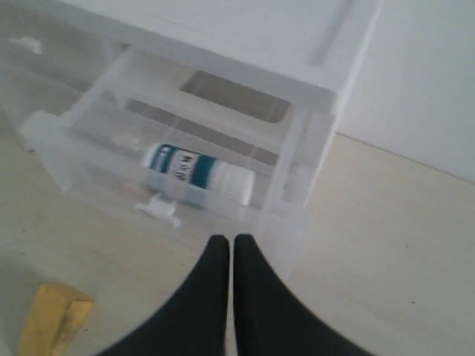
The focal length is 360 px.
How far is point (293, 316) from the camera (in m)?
0.073
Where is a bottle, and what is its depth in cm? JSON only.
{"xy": [202, 170], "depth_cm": 23.3}
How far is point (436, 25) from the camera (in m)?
0.401
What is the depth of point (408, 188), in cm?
49.1
